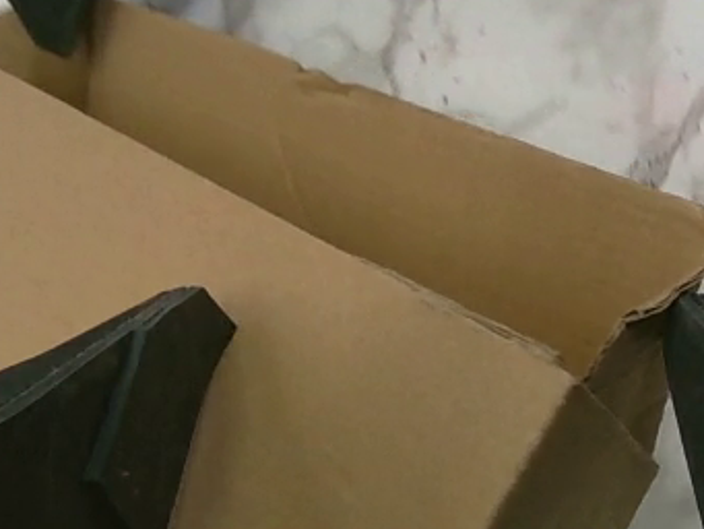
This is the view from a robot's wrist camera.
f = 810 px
> Which one is more in the foreground, pixel column 157, row 451 or pixel column 694, row 519?
Pixel column 157, row 451.
> Check: pixel column 442, row 145 nearer than 120 millimeters to camera? Return a boolean.
False
> What's the distance between pixel column 694, row 519 and pixel column 694, row 87? (Unit: mm) No need to be exact.
138 millimeters.
> Taking depth into account, what's the distance between pixel column 496, row 182 and pixel column 442, row 145? (Unit: mm) No need to be exact.
19 millimeters.
> 300 millimeters — is pixel column 496, row 182 closer than that to the camera? Return a boolean.
True
> Can you tell how far pixel column 482, row 379 is from the camera? (Unit: mm) No need to be exact.
132 millimeters.
> Identify the one closer to the camera: pixel column 694, row 87 or pixel column 335, row 58.
Pixel column 694, row 87.
